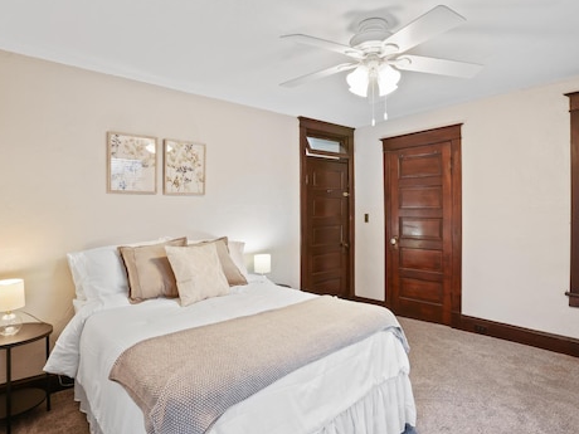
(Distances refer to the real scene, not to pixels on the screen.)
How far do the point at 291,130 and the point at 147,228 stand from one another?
2.04m

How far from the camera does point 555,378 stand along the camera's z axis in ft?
8.76

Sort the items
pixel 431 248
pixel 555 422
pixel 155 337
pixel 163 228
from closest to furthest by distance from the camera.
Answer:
pixel 155 337, pixel 555 422, pixel 163 228, pixel 431 248

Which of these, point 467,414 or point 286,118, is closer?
point 467,414

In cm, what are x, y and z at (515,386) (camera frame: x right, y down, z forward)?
(169, 127, 256)

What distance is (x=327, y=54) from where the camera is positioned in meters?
2.63

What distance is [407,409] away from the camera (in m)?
2.08

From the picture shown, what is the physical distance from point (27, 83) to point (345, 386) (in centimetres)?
297

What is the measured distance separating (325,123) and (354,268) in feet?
6.54

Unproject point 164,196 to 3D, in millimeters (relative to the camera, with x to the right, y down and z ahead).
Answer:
(-1139, -182, 3331)

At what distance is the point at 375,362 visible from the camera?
196 centimetres

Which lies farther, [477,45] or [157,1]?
[477,45]

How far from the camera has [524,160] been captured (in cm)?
337

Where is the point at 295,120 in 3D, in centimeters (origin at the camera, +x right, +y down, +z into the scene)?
(8, -117, 436)

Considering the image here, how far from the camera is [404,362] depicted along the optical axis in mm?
2120

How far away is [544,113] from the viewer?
3.22 metres

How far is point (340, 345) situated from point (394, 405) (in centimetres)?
56

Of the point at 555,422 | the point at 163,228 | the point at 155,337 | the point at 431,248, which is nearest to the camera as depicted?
the point at 155,337

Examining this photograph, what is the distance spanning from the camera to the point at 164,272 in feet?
8.74

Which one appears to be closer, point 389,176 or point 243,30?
point 243,30

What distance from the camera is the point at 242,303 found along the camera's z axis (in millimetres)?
2435

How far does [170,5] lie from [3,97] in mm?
1457

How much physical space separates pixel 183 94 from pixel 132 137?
2.17 feet
